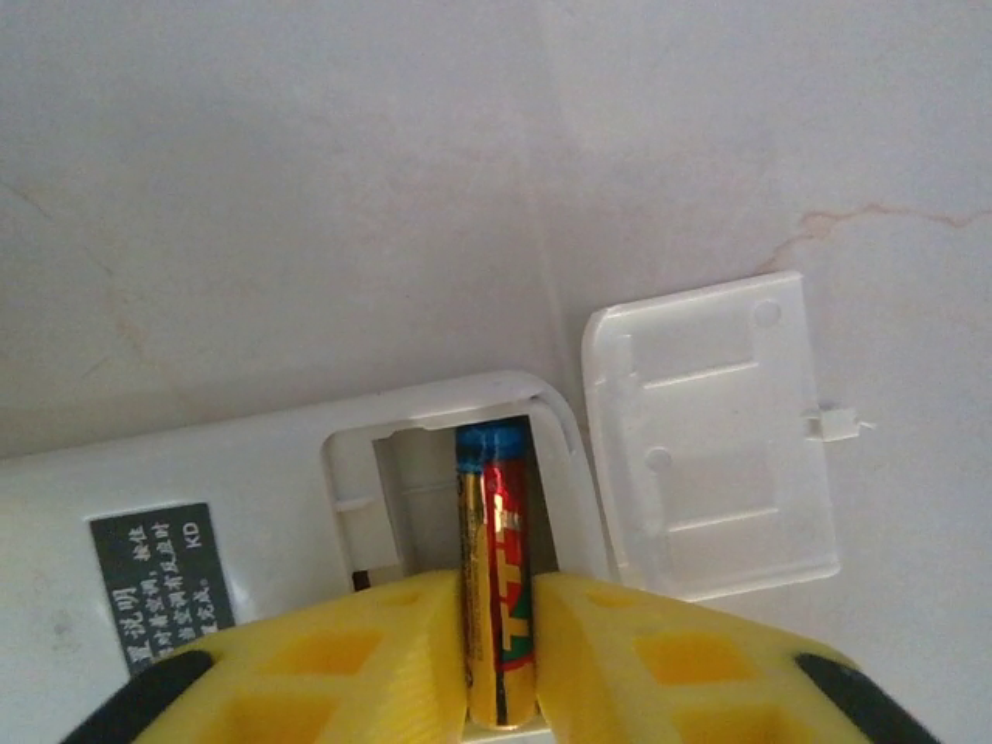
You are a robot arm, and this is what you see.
(1) Which way does the remote travel if it's shoved inward, toward the photo's middle, left or right?
Solution: right
(2) After a pan to centre the remote that stops halfway, on which side of centre does the remote remain, left or right?
Solution: left
